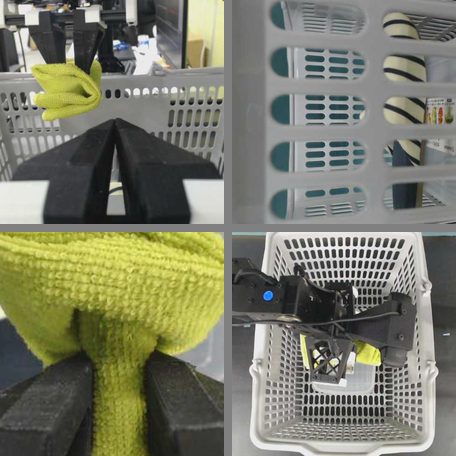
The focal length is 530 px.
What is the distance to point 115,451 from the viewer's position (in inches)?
5.80

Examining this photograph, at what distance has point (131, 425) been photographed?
144mm

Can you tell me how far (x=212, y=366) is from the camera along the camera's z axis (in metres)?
0.413

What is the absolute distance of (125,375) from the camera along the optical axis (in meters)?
0.137

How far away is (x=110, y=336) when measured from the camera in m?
0.130

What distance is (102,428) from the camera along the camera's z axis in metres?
0.145

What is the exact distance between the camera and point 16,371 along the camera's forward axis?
12.95 inches

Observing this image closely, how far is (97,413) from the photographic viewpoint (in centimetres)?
14.3

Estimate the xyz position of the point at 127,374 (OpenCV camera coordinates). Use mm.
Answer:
(4, 8, 137)

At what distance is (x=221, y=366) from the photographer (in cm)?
41.3
